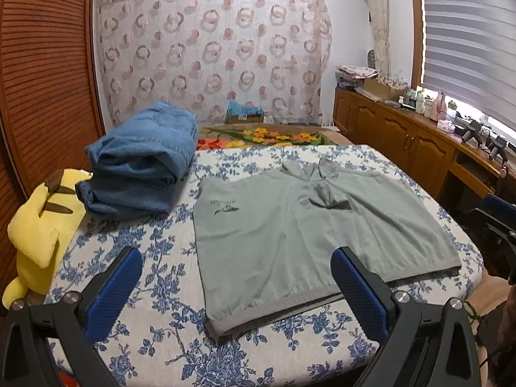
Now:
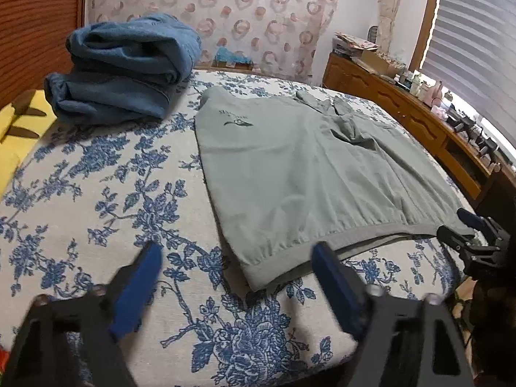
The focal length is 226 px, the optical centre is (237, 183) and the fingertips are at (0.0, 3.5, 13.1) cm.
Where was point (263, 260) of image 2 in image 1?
[224, 318]
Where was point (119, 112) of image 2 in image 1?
[135, 211]
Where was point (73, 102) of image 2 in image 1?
[99, 204]
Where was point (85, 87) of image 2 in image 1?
[107, 194]
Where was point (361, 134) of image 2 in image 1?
[335, 199]
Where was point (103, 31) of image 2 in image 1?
[111, 150]
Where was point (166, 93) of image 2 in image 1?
[170, 189]
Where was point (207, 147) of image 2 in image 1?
[200, 236]
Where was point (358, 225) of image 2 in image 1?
[311, 287]
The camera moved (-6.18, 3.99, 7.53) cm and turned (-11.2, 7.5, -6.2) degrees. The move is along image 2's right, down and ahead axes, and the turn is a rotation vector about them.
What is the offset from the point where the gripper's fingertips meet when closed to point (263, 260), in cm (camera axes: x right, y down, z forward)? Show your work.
Same point in image 1: (224, 318)
Lens distortion: too large to triangulate
Depth by eye ≈ 11.9 cm
Right of the camera = (x - centre x) · depth / focal length = (263 - 237) · 11.9 / 226 = 1.4 cm
Down from the camera = (y - centre y) · depth / focal length = (260 - 183) · 11.9 / 226 = 4.1 cm
Offset = (right, down, depth) - fingertips = (1.4, 4.1, 11.9) - (0.0, 3.5, 13.1) = (1.4, 0.6, -1.2) cm
Between the fingers? yes
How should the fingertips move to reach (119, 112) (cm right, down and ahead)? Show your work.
Same point in image 1: (135, 211)
Lens distortion: too large to triangulate
Depth by eye ≈ 20.8 cm
Right of the camera ≈ -12.6 cm
Down from the camera ≈ -7.6 cm
Offset = (right, down, depth) - fingertips = (-12.6, -7.6, 20.8) - (0.0, 3.5, 13.1) = (-12.6, -11.1, 7.7) cm
Between the fingers? no
